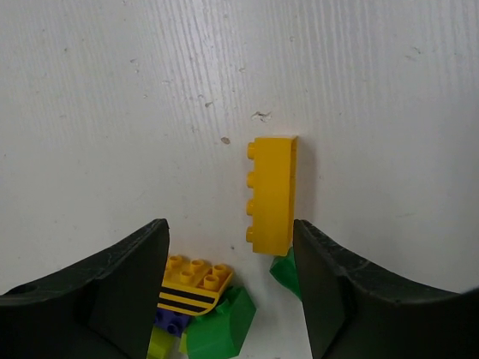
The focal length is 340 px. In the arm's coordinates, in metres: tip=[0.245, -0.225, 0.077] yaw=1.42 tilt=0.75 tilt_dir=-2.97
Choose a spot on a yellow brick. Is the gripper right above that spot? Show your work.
Yellow brick: pixel (272, 194)
Where the gripper would land: (248, 209)
Gap right in the image ≈ 0.013 m
Gap up in the image ≈ 0.008 m
Image right, in the arm's axes = (cos(yaw), sin(yaw)) = (cos(1.42), sin(1.42)) = (0.150, 0.989)
Image up, in the arm's axes = (-sin(yaw), cos(yaw)) = (-0.989, 0.150)
Move = gap right · image right + gap up · image up = 0.013 · (0.150, 0.989) + 0.008 · (-0.989, 0.150) = (-0.006, 0.014) m
Target = tip + move = (0.245, -0.225) + (-0.006, 0.014) = (0.239, -0.211) m
Distance to move = √((-0.006)² + 0.014²) = 0.015 m
Lined up (within 0.02 m)? 0.015 < 0.02, so yes
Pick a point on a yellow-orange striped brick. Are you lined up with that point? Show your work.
Yellow-orange striped brick: pixel (192, 287)
Where the gripper would land: (248, 209)
Gap right in the image ≈ -0.036 m
Gap up in the image ≈ -0.051 m
Image right, in the arm's axes = (cos(yaw), sin(yaw)) = (cos(1.42), sin(1.42)) = (0.150, 0.989)
Image up, in the arm's axes = (-sin(yaw), cos(yaw)) = (-0.989, 0.150)
Move = gap right · image right + gap up · image up = -0.036 · (0.150, 0.989) + (-0.051) · (-0.989, 0.150) = (0.045, -0.043) m
Target = tip + move = (0.245, -0.225) + (0.045, -0.043) = (0.290, -0.268) m
Distance to move = √(0.045² + (-0.043)²) = 0.062 m
Lined up (within 0.02 m)? 0.062 ≥ 0.02, so no
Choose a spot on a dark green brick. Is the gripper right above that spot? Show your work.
Dark green brick: pixel (218, 327)
Where the gripper would land: (248, 209)
Gap right in the image ≈ -0.017 m
Gap up in the image ≈ -0.071 m
Image right, in the arm's axes = (cos(yaw), sin(yaw)) = (cos(1.42), sin(1.42)) = (0.150, 0.989)
Image up, in the arm's axes = (-sin(yaw), cos(yaw)) = (-0.989, 0.150)
Move = gap right · image right + gap up · image up = -0.017 · (0.150, 0.989) + (-0.071) · (-0.989, 0.150) = (0.068, -0.027) m
Target = tip + move = (0.245, -0.225) + (0.068, -0.027) = (0.313, -0.252) m
Distance to move = √(0.068² + (-0.027)²) = 0.073 m
Lined up (within 0.02 m)? 0.073 ≥ 0.02, so no
